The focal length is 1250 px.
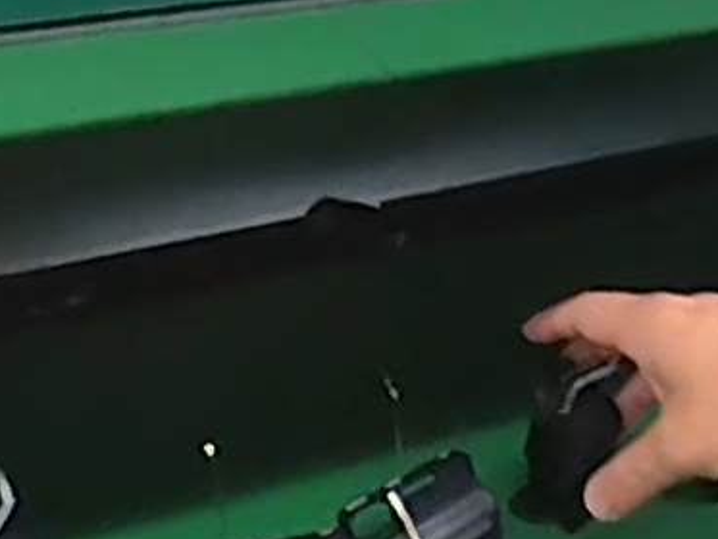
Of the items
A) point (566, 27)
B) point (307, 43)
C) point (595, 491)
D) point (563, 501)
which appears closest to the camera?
point (595, 491)

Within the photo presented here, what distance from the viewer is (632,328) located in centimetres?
52.1

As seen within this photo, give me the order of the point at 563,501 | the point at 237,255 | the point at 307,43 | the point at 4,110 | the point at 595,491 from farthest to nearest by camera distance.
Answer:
the point at 307,43 > the point at 4,110 > the point at 237,255 > the point at 563,501 > the point at 595,491

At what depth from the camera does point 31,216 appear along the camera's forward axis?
912 mm

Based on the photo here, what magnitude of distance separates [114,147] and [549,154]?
1.099 ft

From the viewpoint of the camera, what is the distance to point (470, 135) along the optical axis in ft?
3.216

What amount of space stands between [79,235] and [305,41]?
0.253m

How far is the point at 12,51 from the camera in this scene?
968 millimetres

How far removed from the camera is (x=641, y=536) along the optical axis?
0.581 meters

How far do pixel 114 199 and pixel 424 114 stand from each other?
0.245m

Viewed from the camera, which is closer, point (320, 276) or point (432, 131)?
point (320, 276)

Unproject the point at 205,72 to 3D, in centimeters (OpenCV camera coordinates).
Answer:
(-11.9, -15.2, 97.5)

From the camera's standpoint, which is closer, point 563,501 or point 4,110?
point 563,501

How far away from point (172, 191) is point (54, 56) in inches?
5.50

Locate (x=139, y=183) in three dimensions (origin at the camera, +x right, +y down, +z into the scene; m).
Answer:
(-0.164, -0.064, 0.947)

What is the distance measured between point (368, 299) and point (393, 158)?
22.7 centimetres

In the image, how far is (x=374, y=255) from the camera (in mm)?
787

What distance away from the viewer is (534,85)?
972mm

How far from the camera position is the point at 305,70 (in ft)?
3.333

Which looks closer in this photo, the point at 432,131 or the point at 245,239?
the point at 245,239

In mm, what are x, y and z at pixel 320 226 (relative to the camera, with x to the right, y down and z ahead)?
(-24, -27, 781)

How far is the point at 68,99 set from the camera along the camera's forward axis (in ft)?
3.070

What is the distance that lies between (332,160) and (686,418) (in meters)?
0.531
